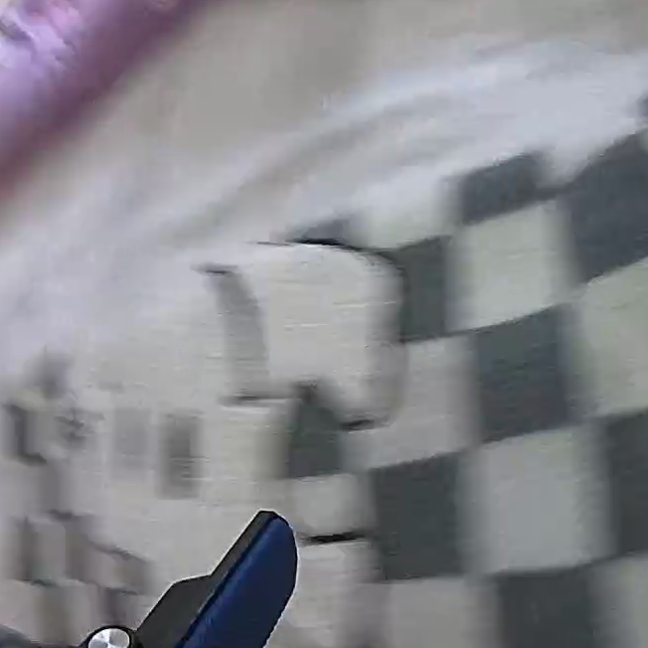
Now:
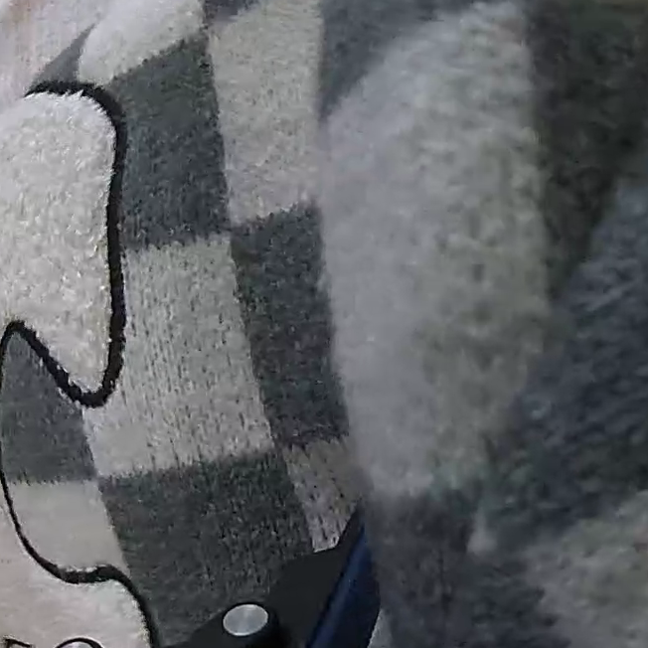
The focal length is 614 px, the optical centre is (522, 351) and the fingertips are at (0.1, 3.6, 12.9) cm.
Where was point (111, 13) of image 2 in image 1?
[364, 204]
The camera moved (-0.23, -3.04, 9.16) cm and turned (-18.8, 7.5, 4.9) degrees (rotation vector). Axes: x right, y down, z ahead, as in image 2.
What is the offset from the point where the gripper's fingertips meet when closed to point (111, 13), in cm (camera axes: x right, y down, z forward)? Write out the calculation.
Same point in image 1: (364, 204)
Lens distortion: too large to triangulate
Estimated depth ≈ 13.7 cm
Right of the camera ≈ -12.8 cm
Down from the camera ≈ -10.5 cm
From the fingertips = (right, down, depth) − fingertips = (-12.8, -10.5, 13.7) − (0.1, 3.6, 12.9) = (-12.9, -14.1, 0.8) cm
Between the fingers? no
